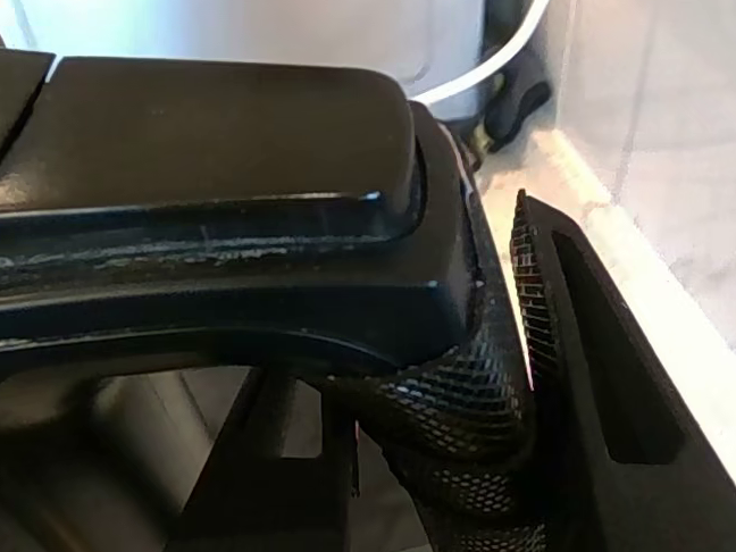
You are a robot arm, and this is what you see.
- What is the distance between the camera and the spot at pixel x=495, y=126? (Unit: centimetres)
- 57.1 centimetres
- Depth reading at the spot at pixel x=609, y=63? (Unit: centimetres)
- 44.0 centimetres
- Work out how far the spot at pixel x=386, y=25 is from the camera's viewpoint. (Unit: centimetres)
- 52.4 centimetres
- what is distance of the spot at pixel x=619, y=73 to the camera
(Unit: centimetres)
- 43.0 centimetres
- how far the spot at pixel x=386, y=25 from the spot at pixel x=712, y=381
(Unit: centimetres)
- 32.4 centimetres
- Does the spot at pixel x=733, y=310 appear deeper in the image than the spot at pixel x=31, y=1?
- no
